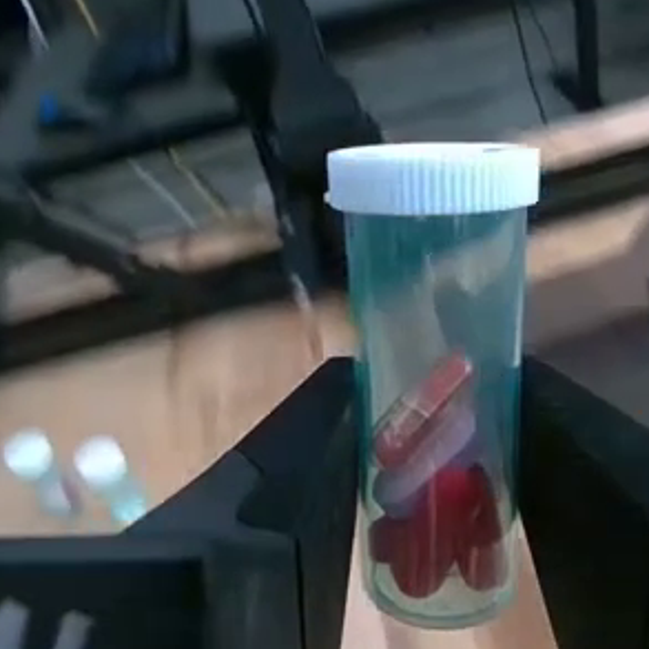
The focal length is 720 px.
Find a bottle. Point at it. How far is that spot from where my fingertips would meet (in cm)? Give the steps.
Where the fingertips would meet: pixel (445, 385), depth ≈ 10.9 cm
Bottle: pixel (32, 466), depth ≈ 44.1 cm
Forward = object depth − fingertip depth = 44.1 − 10.9 = 33.2 cm
Right of the fingertips ≈ -22.3 cm
Down from the fingertips ≈ 10.7 cm
Straight-line distance = √(forward² + right² + down²) = √(33.2² + (-22.3)² + 10.7²) = 41.4 cm
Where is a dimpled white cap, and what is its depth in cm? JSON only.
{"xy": [100, 461], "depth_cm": 42.8}
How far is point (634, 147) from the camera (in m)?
0.701
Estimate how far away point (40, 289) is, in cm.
69.8
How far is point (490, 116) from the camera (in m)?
2.732
